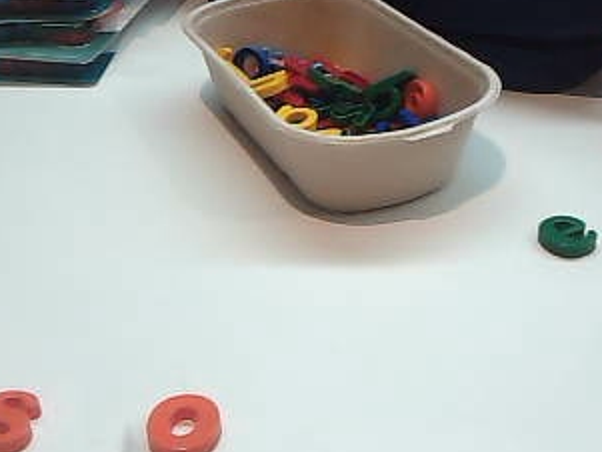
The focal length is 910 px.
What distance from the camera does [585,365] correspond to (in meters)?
0.33

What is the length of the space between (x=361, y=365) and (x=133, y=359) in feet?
0.27

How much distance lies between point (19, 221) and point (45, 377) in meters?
0.11

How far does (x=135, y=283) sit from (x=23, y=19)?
0.816 feet

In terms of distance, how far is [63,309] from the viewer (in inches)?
14.35

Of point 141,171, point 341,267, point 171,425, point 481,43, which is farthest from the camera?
point 481,43

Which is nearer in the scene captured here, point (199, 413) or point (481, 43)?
point (199, 413)

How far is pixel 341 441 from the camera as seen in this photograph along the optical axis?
30.4 cm

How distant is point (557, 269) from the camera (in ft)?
1.24

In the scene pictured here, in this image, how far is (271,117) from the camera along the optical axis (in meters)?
0.39

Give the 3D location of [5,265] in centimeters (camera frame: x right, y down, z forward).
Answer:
(-12.5, 1.6, 39.0)

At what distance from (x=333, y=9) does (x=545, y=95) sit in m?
0.13

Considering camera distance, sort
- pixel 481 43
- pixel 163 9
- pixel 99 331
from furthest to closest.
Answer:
pixel 163 9 > pixel 481 43 > pixel 99 331

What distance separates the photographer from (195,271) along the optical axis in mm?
382

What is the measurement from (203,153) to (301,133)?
0.328 ft

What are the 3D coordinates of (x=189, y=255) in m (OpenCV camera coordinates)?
(-0.048, 0.012, 0.392)

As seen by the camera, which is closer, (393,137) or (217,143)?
(393,137)

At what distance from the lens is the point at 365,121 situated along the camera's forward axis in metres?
0.45

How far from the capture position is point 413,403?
0.32 m

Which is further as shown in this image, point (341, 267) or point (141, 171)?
point (141, 171)

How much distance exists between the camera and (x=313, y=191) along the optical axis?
0.41 metres

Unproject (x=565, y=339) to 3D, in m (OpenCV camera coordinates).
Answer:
(0.098, 0.041, 0.342)

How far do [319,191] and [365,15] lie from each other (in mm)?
148
